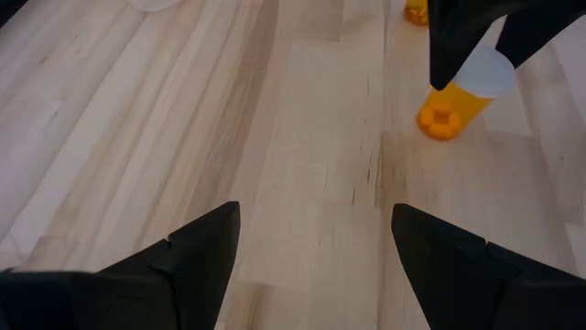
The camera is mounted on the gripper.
Q: With depth held fixed, what translation aligns the gripper with the white cap @ 485,77, in centimeters? Round it. Tell me briefly.
A: I'd say 12 cm to the right and 4 cm up.
Q: If the hand keeps moving straight where it points, how far until the fingertips are level with the white cap @ 485,77, in centimeters? Round it. Tell me briefly.
A: 12 cm more.
